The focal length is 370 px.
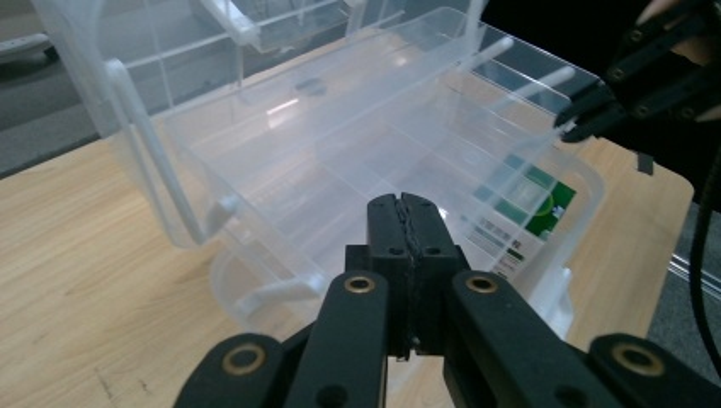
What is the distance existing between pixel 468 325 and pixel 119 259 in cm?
38.3

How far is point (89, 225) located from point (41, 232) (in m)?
0.042

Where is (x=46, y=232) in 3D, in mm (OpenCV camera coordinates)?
(-313, 28, 364)

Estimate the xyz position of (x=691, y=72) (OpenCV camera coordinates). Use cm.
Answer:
(19.3, -7.7, 21.4)

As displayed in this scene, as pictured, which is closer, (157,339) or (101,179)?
(157,339)

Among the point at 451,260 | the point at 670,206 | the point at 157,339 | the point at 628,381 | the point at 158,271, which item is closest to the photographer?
the point at 628,381

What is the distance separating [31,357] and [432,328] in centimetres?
35.9

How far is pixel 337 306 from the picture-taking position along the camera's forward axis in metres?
0.067

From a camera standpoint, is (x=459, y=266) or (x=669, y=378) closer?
(x=669, y=378)

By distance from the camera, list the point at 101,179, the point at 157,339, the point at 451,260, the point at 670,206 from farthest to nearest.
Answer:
the point at 670,206
the point at 101,179
the point at 157,339
the point at 451,260

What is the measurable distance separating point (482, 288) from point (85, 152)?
1.682 ft

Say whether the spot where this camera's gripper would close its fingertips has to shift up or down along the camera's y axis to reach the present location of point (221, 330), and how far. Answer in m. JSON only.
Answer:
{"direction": "down", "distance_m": 0.102}

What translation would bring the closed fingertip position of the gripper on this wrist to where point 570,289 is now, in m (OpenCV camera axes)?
(0.205, 0.080, 0.262)

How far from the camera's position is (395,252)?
0.086 metres

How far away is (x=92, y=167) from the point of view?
42.3 centimetres

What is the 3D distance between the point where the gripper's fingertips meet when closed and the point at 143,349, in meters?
0.289

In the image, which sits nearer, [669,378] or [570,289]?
[669,378]

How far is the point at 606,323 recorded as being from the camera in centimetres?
35.5

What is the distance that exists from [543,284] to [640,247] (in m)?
0.245

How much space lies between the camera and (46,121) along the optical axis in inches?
52.79

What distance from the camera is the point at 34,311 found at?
31.4cm

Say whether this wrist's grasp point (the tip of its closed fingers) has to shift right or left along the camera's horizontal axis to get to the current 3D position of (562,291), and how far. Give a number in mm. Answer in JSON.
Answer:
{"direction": "right", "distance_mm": 134}

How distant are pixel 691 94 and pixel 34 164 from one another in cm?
163.0

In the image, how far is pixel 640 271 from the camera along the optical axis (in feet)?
1.307

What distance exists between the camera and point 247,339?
2.38 inches

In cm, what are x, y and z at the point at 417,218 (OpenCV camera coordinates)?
(1.5, 0.4, 9.8)

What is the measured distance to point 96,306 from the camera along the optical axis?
0.321 meters
